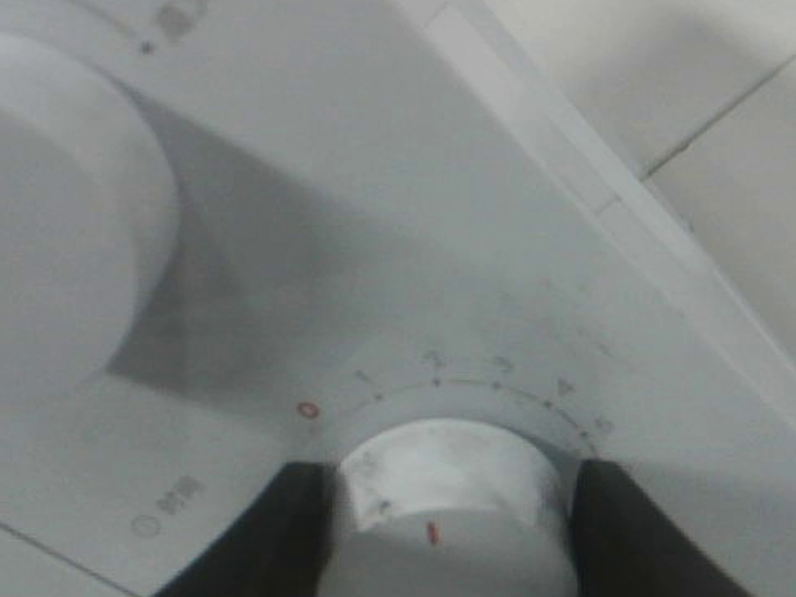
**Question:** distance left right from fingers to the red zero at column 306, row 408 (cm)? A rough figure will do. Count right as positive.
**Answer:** -2

